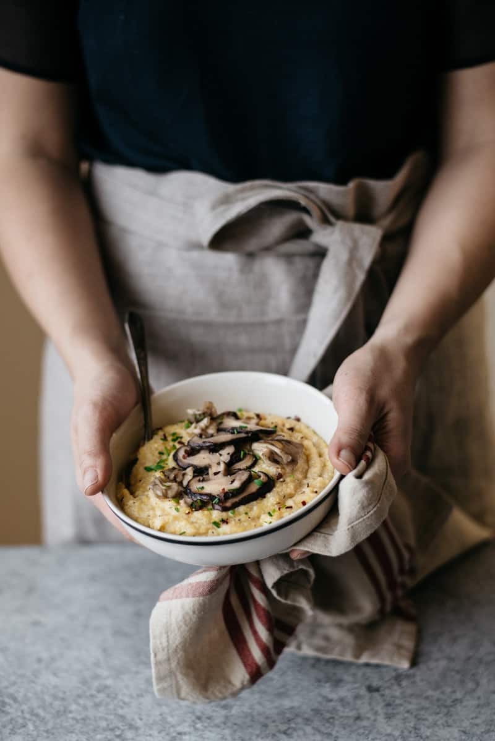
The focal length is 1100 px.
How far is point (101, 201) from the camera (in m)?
1.087
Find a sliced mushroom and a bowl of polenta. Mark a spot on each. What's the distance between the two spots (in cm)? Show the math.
Sliced mushroom: pixel (218, 485), depth ≈ 80.8 cm
Bowl of polenta: pixel (226, 468), depth ≈ 82.6 cm
Gap across the image ≈ 1.2 cm
Depth gap = 82.6 - 80.8 = 1.8 cm
Straight-line distance = sqrt(gap across the image^2 + depth gap^2) = sqrt(1.2^2 + 1.8^2) = 2.2 cm
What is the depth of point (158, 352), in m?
1.083
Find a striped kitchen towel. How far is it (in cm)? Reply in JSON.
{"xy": [296, 599], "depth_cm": 84.7}
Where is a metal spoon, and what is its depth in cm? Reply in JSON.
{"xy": [141, 363], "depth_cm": 93.7}
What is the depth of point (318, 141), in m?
1.003
